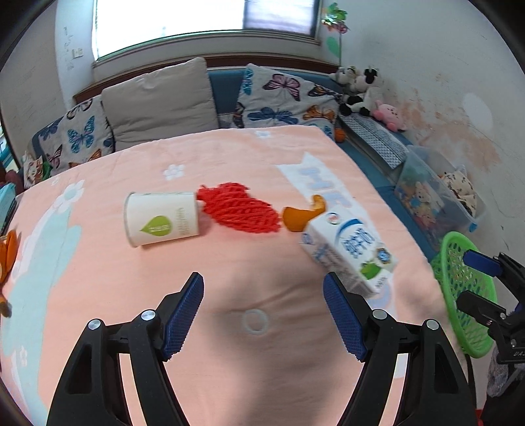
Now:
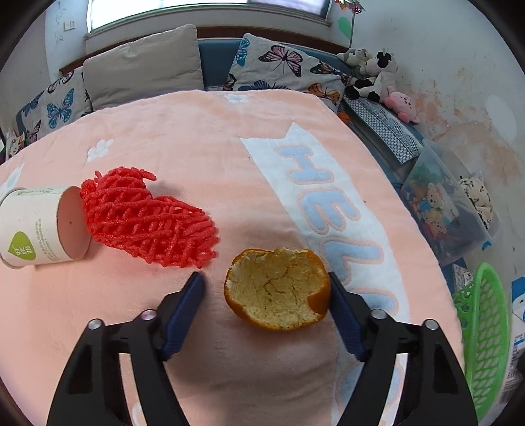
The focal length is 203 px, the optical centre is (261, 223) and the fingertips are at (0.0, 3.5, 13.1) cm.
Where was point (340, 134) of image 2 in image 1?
[336, 156]
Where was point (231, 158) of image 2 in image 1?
[274, 178]
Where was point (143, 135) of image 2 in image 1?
[209, 163]
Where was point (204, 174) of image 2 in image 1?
[262, 187]
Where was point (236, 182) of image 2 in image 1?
[281, 191]
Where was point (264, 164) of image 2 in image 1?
[294, 180]
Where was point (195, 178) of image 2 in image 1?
[258, 189]
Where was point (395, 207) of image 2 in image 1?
[373, 199]
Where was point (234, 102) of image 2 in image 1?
[263, 138]
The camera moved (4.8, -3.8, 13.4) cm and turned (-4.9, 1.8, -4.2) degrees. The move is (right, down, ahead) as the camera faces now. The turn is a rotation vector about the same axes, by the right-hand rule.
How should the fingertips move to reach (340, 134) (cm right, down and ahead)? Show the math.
Match in image 1: (336, 156)
Lens distortion: too large to triangulate
Depth by eye ≈ 24.7 cm
Right of the camera ≈ 10.9 cm
Down from the camera ≈ -12.3 cm
Offset = (right, down, depth) - fingertips = (10.9, -12.3, 24.7) - (0.0, 3.5, 13.1) = (10.9, -15.8, 11.6) cm
Between the fingers? no
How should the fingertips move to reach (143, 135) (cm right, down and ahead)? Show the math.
Match in image 1: (209, 163)
Lens distortion: too large to triangulate
Depth by eye ≈ 19.5 cm
Right of the camera ≈ -14.1 cm
Down from the camera ≈ -10.4 cm
Offset = (right, down, depth) - fingertips = (-14.1, -10.4, 19.5) - (0.0, 3.5, 13.1) = (-14.1, -13.9, 6.4) cm
Between the fingers? no
